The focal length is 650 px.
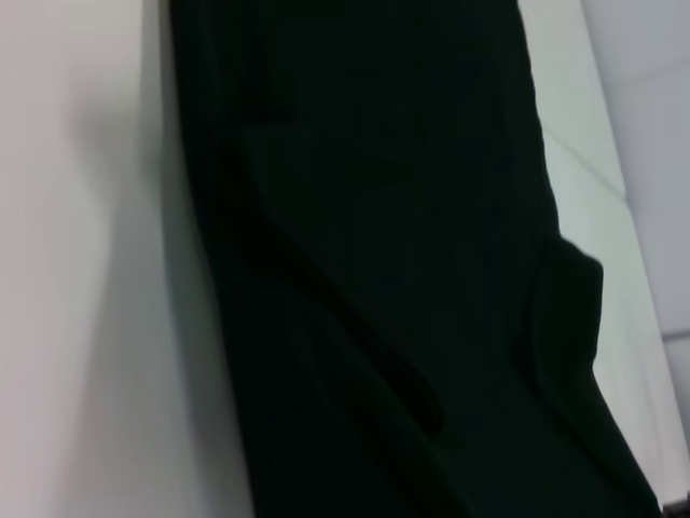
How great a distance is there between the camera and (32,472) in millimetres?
181

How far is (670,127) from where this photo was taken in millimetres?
949

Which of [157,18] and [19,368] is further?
[157,18]

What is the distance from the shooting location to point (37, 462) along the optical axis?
7.18 inches

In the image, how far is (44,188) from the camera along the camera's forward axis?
8.13 inches

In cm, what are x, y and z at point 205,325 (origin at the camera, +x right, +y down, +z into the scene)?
(-4.9, 2.3, 24.5)

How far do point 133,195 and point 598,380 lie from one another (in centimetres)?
50.9

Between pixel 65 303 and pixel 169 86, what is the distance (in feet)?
0.338

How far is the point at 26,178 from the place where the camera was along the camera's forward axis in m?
0.202

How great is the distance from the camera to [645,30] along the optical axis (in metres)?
0.993

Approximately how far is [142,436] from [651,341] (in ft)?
2.586

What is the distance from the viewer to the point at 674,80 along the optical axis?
0.956m

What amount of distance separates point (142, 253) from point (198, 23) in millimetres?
108

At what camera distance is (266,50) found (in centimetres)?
31.3

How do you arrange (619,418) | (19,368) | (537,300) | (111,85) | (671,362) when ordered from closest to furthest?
(19,368), (111,85), (537,300), (619,418), (671,362)

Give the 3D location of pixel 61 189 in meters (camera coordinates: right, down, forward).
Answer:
(-0.088, -0.024, 0.211)

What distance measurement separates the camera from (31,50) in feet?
0.707

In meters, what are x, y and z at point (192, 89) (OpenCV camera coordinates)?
(-0.059, -0.070, 0.266)

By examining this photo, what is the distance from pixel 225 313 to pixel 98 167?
0.071 m

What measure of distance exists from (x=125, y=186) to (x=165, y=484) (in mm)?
102

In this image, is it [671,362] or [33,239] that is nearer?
[33,239]

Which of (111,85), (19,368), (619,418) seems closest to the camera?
(19,368)

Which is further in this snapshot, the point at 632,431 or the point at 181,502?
the point at 632,431
